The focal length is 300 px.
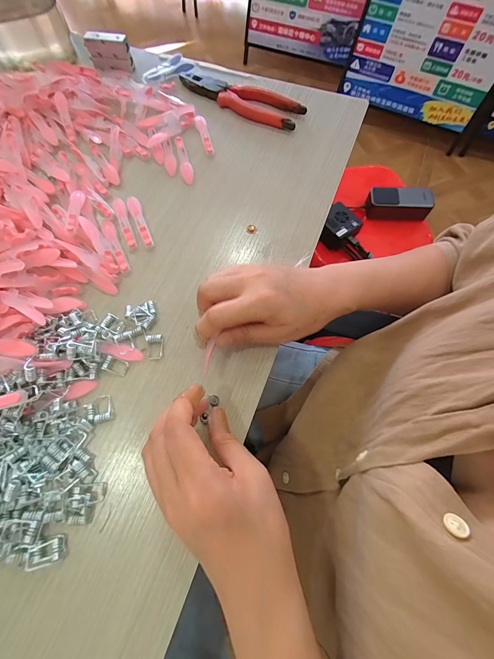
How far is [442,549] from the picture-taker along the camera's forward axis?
0.503 ft

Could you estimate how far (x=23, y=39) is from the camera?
0.393 m

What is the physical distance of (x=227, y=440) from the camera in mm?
229

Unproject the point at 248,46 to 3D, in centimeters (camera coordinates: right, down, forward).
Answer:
(0.4, -147.7, 144.9)

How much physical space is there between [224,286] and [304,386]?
18.2 cm

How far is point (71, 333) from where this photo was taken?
0.279 meters

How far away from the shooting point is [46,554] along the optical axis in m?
0.236

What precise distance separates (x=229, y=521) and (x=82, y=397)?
172mm

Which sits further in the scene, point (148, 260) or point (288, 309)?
point (148, 260)

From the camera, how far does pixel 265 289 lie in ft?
0.776

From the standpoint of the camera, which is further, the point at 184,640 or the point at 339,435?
the point at 184,640

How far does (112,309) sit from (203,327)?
0.402ft

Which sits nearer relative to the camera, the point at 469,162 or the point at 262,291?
the point at 262,291

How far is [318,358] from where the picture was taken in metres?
0.398

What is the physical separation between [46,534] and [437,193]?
1.627m

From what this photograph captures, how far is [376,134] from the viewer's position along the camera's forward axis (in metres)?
1.328

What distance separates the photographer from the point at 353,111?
39.5 centimetres

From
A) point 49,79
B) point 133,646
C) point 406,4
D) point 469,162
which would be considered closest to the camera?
point 133,646

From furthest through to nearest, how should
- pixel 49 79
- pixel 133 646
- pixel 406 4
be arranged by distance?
pixel 406 4 → pixel 49 79 → pixel 133 646

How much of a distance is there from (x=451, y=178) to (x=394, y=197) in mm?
964

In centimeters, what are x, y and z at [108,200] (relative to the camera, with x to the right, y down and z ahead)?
(-16.4, -15.5, 34.2)

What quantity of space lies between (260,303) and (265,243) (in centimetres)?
11.7

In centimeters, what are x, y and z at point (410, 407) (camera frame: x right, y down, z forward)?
(11.2, 5.1, 21.7)
